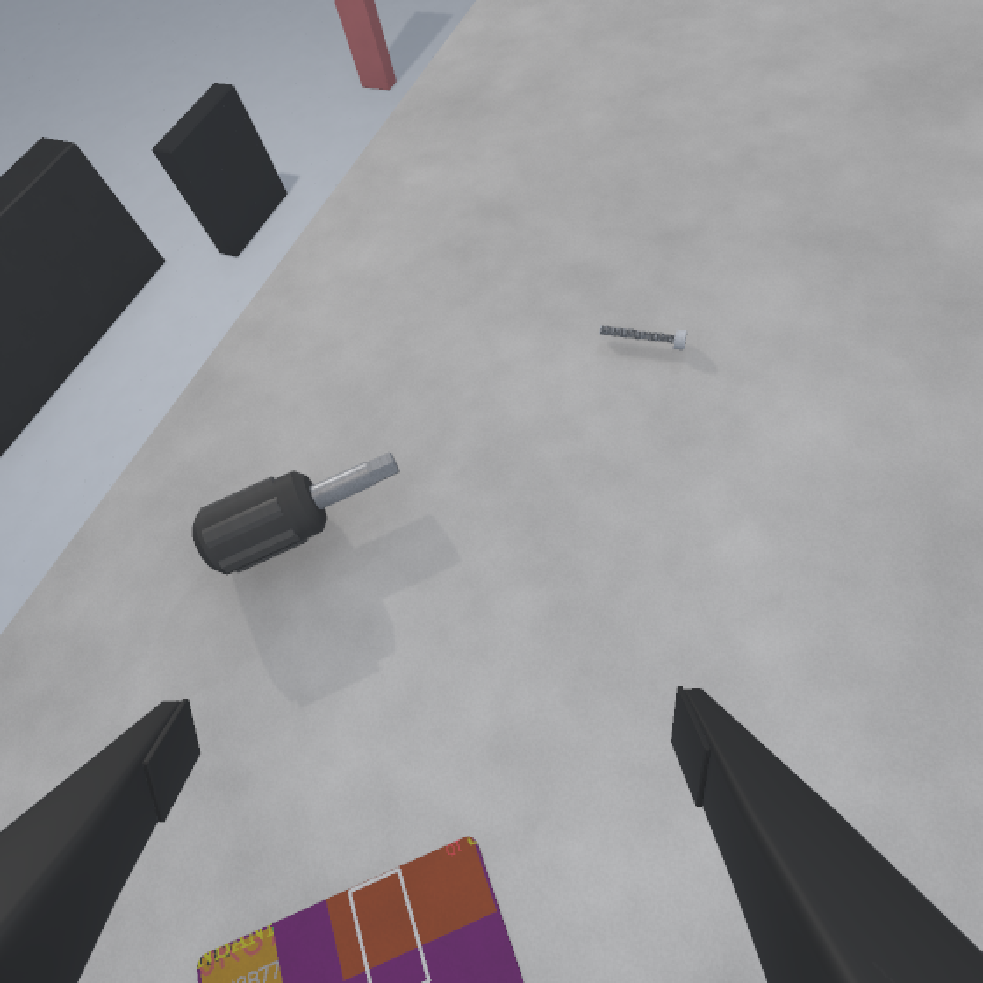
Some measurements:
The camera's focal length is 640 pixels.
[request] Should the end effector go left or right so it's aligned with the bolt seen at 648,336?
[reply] right
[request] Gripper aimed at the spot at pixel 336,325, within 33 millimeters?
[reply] no
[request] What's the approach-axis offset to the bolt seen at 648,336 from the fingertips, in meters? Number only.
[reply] 0.15
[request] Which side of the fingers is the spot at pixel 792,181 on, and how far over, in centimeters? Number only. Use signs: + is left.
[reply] -15
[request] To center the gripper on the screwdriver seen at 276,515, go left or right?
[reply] left
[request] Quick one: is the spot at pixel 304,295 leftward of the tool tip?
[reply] yes
